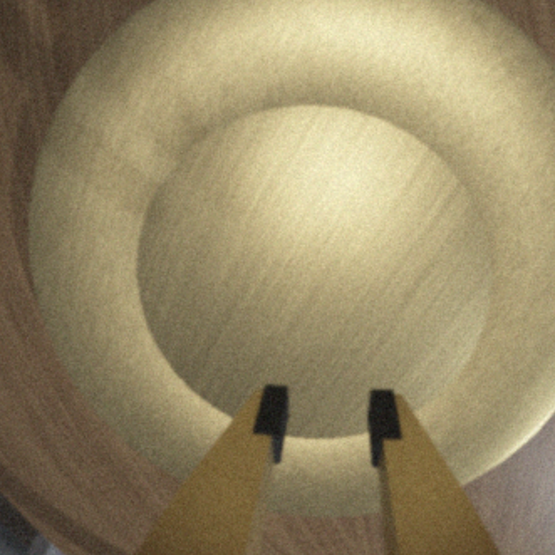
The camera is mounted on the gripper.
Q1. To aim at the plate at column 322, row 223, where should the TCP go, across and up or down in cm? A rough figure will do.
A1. Left 0 cm; up 5 cm.

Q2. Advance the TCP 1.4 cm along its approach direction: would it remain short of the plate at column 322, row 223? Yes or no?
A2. Yes.

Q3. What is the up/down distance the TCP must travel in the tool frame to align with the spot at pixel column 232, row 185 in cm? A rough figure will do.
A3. Up 6 cm.

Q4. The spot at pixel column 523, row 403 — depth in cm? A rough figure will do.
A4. About 13 cm.

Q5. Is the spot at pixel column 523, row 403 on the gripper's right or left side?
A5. Right.

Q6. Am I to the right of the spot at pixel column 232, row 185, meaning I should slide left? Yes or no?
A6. Yes.

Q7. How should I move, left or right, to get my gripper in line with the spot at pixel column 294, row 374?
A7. Left.

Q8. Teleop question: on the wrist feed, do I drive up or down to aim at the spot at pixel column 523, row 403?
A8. Down.

